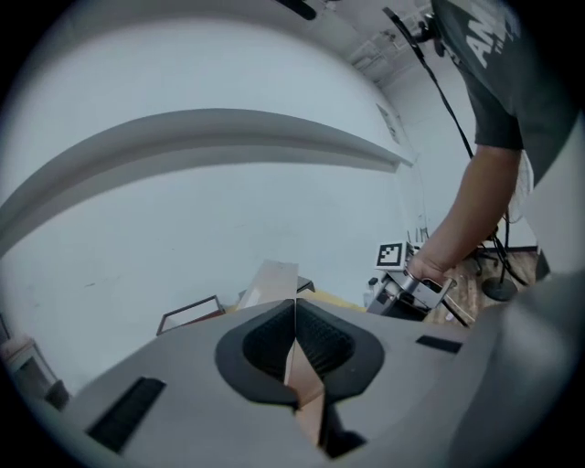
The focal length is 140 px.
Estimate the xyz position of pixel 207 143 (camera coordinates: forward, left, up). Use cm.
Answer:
(48.0, 37.3, 39.2)

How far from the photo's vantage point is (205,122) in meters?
0.393

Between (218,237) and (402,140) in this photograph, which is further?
(402,140)

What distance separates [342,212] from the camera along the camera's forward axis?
85.4 centimetres

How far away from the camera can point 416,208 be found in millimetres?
1589

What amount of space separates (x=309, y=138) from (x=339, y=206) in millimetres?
456

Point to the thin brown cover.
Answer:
(301,370)

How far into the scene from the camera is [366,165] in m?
1.056

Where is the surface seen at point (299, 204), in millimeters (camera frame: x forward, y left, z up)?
(699, -34, 148)

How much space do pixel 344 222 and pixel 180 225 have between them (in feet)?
2.846

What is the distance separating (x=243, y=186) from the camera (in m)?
0.564

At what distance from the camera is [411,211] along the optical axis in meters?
1.533

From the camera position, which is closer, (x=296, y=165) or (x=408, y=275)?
(x=408, y=275)

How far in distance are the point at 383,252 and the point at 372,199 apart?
3.261ft

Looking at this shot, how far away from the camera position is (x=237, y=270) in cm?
53.9

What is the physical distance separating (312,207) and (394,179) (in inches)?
54.21

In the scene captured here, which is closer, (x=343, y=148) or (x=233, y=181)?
(x=233, y=181)

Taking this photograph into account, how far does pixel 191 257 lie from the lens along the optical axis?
1.501 feet
